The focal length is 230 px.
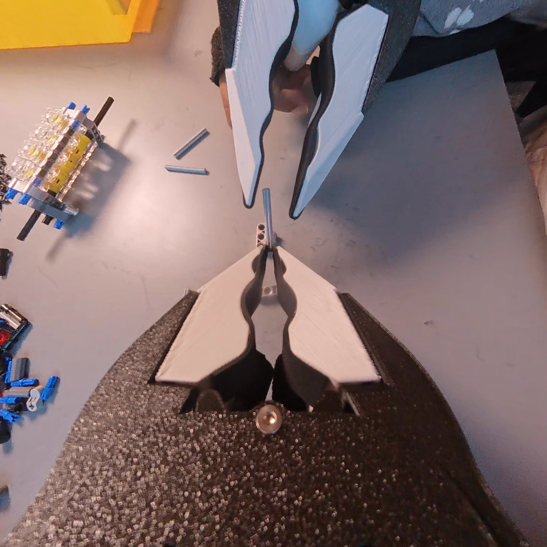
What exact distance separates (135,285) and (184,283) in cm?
4.2

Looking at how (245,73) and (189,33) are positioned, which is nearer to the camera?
(245,73)

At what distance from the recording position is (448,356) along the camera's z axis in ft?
0.506

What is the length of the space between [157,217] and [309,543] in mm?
218

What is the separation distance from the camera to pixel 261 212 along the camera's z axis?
194 millimetres

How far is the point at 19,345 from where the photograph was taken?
0.609 feet

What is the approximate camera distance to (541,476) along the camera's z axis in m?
0.134

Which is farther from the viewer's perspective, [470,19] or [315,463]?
[470,19]

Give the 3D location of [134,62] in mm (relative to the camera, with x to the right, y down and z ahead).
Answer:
(-150, -229, 249)

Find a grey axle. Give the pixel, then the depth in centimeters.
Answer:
[267,213], 13.9 centimeters

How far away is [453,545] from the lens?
37mm

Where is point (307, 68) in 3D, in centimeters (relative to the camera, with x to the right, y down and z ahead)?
(2.5, -14.9, 16.7)

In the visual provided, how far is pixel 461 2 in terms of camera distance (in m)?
0.168

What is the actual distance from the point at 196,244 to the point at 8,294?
169 mm

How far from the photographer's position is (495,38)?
199mm

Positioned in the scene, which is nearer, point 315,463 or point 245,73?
point 315,463

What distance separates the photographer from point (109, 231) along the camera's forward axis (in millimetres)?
203

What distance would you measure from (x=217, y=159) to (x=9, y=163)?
21.6cm
